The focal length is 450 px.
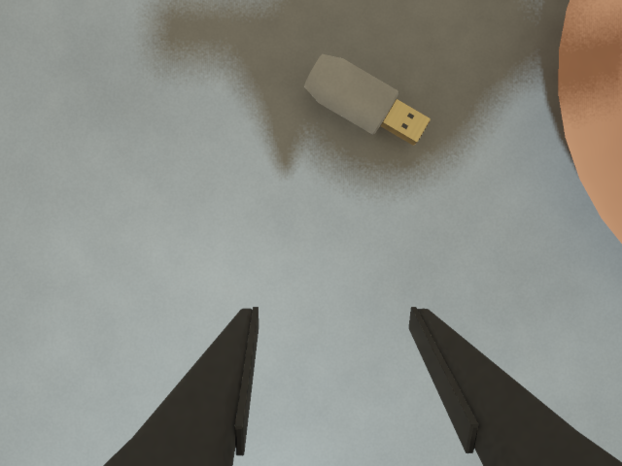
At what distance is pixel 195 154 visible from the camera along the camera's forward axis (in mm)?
138

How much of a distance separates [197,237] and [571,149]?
0.365 ft

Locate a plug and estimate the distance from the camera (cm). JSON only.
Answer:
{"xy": [363, 99], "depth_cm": 13.0}

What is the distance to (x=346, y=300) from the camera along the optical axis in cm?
13.9

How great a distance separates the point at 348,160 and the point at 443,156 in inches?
1.18

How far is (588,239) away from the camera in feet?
0.468

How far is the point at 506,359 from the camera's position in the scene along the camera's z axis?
0.141 m

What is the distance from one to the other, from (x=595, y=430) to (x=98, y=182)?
17.2 centimetres

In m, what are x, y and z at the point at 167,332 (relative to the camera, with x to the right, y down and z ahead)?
(-0.044, 0.031, 0.136)

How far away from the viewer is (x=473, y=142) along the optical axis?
14.2 cm

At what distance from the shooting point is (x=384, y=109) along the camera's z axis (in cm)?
13.0

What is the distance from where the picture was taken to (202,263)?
137mm

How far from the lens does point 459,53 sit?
142 mm

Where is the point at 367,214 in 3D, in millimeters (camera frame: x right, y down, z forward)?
(18, -6, 140)

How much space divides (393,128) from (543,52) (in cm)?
5.8
